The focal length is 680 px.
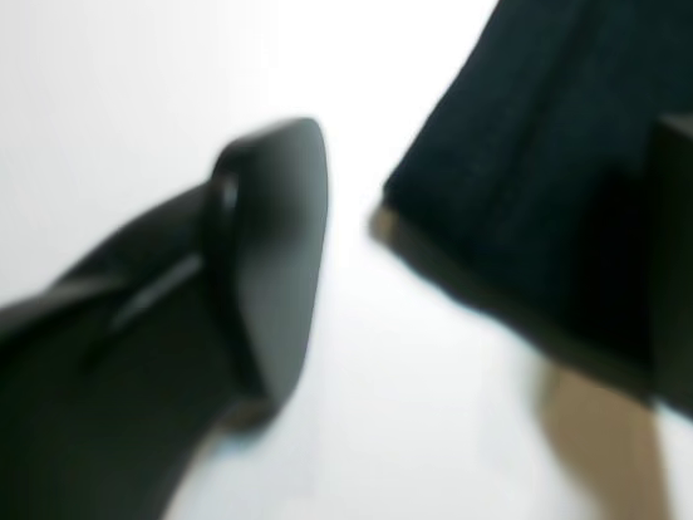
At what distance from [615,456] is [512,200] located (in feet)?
0.160

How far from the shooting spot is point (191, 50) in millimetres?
125

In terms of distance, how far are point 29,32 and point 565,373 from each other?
108 mm

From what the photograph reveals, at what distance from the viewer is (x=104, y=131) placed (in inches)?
4.83

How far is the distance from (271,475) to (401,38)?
79mm

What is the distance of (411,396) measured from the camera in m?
0.115

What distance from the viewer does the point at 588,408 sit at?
11.5 centimetres

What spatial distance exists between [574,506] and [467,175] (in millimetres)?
60

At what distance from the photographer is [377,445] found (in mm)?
114

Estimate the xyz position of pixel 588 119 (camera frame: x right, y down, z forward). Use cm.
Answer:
(4.8, -2.8, 12.7)

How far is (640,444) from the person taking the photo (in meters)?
0.114

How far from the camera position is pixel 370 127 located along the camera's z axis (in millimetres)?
124

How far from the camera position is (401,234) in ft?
0.403

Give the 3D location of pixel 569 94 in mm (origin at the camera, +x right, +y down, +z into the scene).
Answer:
(44, -33, 128)

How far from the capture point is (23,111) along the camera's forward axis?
0.405ft

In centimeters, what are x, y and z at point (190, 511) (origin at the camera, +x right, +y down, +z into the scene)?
(-2.2, 3.7, 11.2)

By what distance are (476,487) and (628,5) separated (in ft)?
0.324

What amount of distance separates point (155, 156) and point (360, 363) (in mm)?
49
